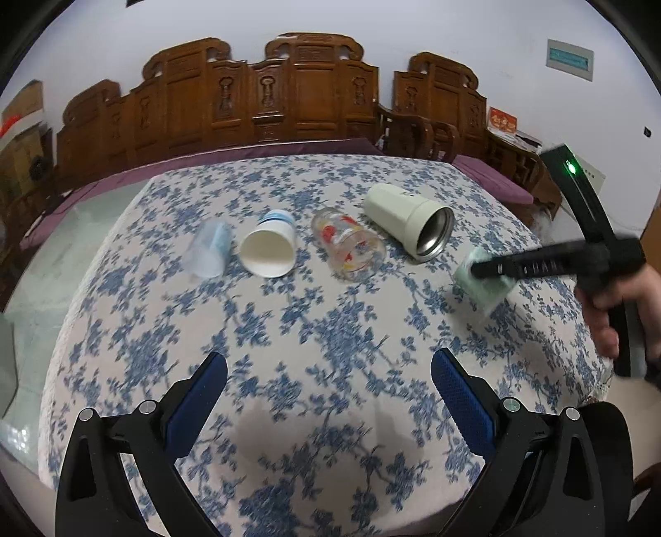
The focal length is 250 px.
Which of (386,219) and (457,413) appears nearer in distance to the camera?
(457,413)

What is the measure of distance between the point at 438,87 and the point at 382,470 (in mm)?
1735

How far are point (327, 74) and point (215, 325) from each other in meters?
1.37

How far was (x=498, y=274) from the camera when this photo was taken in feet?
0.67

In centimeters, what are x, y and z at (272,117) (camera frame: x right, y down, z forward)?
(-30.0, -85.2, 109.8)

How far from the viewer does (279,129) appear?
1.14 meters

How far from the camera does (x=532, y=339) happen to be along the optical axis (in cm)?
27.0

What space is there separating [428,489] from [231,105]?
1519 mm

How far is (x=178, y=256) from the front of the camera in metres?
0.34

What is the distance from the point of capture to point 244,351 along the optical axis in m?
0.25

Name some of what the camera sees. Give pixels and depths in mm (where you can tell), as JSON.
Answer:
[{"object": "clear blue plastic cup", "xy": [209, 250]}, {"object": "cream steel-lined tumbler", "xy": [411, 225], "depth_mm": 323}, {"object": "white paper cup", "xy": [271, 248], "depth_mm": 303}, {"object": "painted glass", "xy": [349, 248]}]

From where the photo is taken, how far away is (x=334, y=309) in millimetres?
296

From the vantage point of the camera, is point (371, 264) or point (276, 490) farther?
point (371, 264)

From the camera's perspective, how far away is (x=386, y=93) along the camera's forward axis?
116.1 cm

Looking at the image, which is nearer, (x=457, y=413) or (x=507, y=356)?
(x=457, y=413)

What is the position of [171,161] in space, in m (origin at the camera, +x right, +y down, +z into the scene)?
(-0.822, -0.618, 1.018)

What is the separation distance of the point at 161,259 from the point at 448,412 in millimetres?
438

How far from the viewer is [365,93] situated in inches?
43.39
